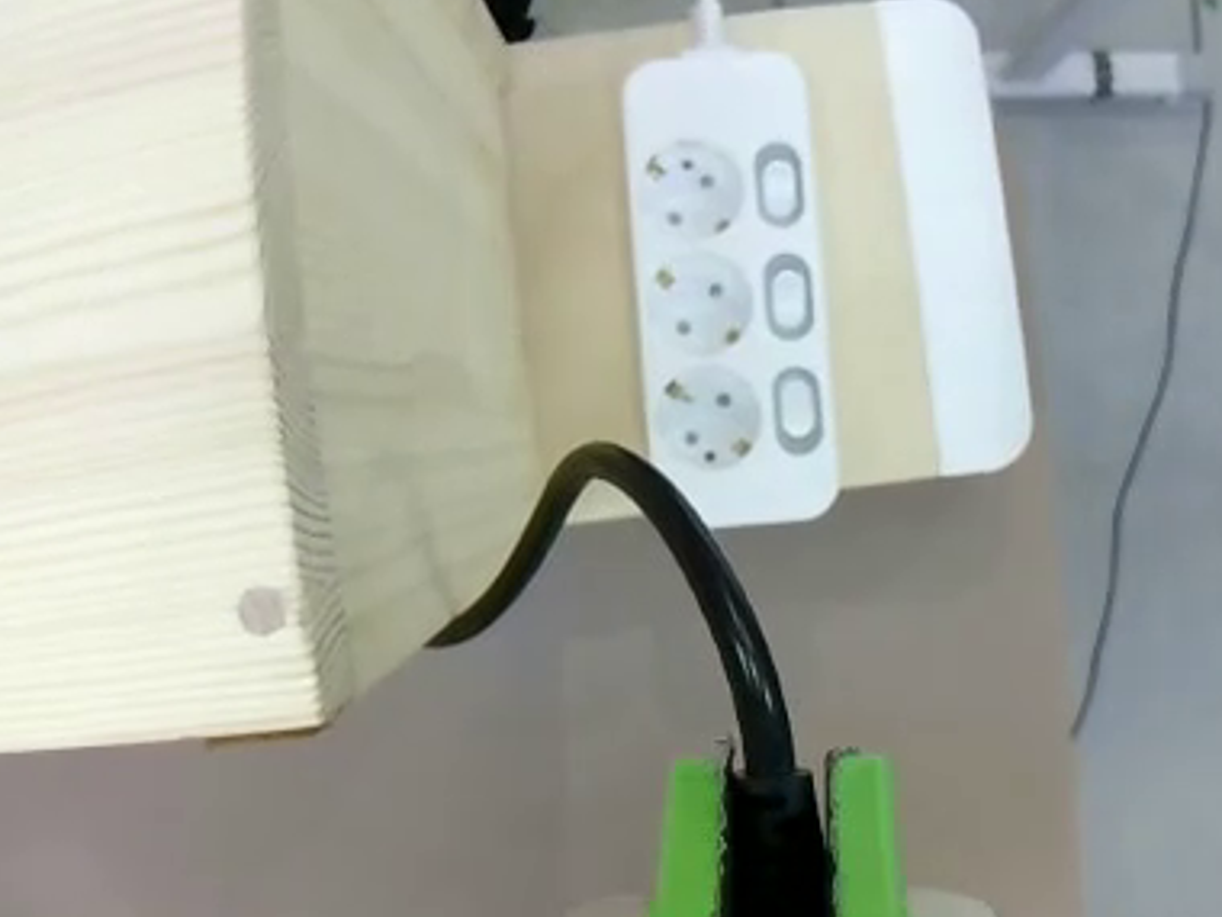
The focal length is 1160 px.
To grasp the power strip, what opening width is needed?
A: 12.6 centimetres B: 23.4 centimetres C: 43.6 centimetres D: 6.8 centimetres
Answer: D
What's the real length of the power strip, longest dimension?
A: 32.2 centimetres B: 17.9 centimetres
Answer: B
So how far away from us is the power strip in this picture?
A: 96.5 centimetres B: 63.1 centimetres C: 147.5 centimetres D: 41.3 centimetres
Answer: D
